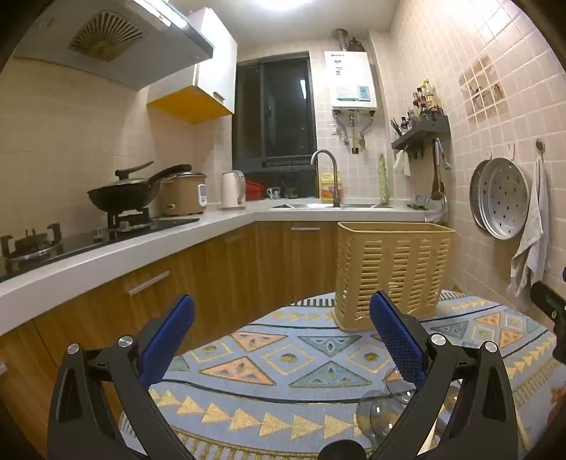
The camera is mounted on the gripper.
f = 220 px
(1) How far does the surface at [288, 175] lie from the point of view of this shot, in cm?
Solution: 168.6 cm
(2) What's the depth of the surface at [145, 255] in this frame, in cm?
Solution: 41.0 cm
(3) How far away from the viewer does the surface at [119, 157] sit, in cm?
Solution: 81.6 cm
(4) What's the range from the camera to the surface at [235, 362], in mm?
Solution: 221 mm
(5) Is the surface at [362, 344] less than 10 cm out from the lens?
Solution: no
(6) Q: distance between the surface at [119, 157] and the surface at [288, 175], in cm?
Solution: 123.1 cm
